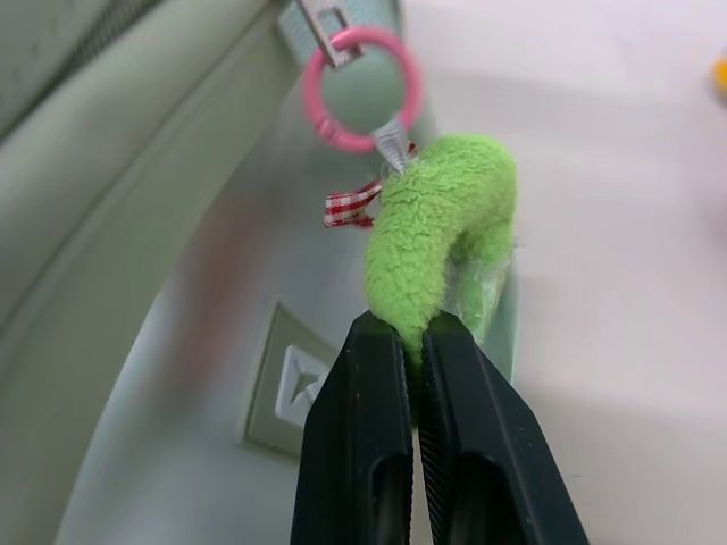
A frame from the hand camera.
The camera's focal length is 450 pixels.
The real-world distance between the green plush keychain at (439,245) and pixel (315,67) is approximately 1.9 inches.
Measured from the camera, pixel (429,235) is 3.4 inches away.
Pixel (124,168) lies at a distance from pixel (493,239) of about 3.0 inches.
The straight-line distance between pixel (92,233) and pixel (444,505) is 2.7 inches.
Of the two, pixel (493,239) and pixel (92,233), the one nearest the camera is pixel (92,233).
From the viewpoint, pixel (315,67) is farther than pixel (124,168) by approximately 0.9 inches.
The estimated depth of the green plush keychain at (439,245) from the camera is 3.4 inches.
